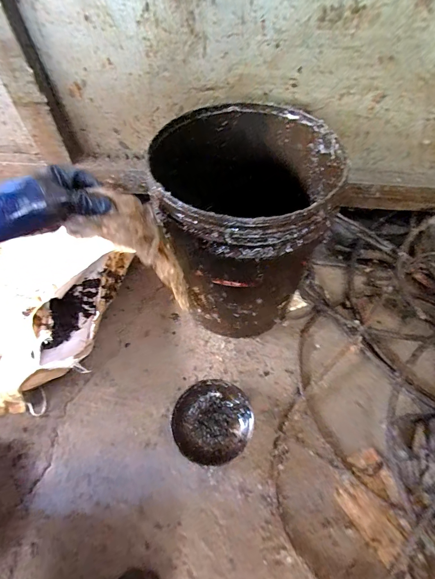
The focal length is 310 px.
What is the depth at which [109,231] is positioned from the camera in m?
0.415

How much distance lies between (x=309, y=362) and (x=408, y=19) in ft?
2.123

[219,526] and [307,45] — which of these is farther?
[307,45]

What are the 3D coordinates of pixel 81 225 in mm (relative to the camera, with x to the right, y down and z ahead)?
(-172, -82, 399)

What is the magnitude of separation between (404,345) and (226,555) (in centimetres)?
52.8

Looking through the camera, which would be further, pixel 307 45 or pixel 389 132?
pixel 389 132

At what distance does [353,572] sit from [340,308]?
0.486 meters

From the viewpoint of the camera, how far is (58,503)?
54.7 cm

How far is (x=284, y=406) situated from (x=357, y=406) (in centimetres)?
14.7

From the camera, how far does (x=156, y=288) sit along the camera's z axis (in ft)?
2.636

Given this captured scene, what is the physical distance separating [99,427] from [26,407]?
0.151m

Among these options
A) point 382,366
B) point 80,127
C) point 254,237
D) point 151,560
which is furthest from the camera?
point 80,127

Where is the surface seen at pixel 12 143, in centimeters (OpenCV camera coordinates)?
(-52.9, -37.8, 81.3)

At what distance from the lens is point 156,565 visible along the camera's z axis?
493 millimetres

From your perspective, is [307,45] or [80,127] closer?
[307,45]

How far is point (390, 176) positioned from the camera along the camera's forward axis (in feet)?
2.594

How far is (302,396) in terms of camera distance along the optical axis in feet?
2.041

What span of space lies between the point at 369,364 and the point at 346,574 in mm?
359

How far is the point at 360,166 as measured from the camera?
0.771 metres

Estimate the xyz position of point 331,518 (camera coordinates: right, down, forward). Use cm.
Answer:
(19.2, 38.5, 52.7)

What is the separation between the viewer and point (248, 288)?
0.524 metres

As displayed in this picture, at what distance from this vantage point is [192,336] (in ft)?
2.363

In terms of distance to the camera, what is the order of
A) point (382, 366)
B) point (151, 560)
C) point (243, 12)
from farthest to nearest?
point (382, 366), point (243, 12), point (151, 560)
